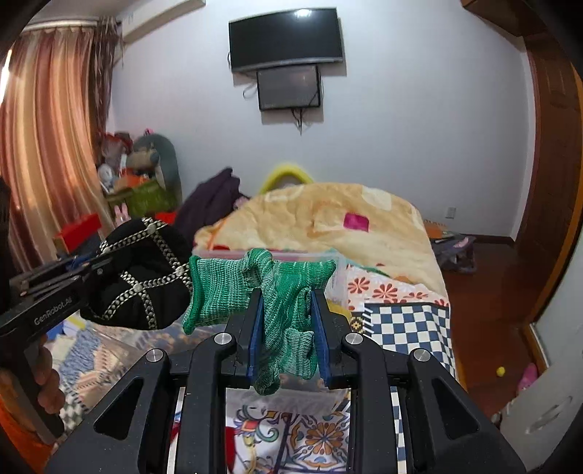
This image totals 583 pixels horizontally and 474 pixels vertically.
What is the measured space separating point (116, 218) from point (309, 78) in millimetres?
1344

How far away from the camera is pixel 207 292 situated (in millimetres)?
134

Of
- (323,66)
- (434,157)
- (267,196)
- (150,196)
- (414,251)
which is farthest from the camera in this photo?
(150,196)

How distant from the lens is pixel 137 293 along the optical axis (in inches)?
5.92

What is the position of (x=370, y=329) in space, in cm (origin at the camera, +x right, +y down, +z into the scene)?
(9.9, 10.1, 23.4)

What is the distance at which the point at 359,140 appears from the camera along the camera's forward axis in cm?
131.4

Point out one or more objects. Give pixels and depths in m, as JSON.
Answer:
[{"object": "green knitted glove", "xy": [281, 288], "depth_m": 0.117}, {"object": "patterned bed cover", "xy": [408, 325], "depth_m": 0.227}]

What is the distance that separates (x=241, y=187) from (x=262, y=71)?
0.87 meters

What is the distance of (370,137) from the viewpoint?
1288 millimetres

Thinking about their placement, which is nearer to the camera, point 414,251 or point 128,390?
point 128,390

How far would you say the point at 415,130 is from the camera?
1.18m

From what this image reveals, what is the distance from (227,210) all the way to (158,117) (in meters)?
1.32

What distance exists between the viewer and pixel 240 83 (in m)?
1.24

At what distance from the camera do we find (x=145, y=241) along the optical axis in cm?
16.8

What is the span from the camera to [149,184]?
4.607 feet

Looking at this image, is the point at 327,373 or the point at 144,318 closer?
the point at 327,373

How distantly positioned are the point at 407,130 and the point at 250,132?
1.08m

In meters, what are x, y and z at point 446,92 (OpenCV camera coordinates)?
(1.106, -1.019, 0.970)
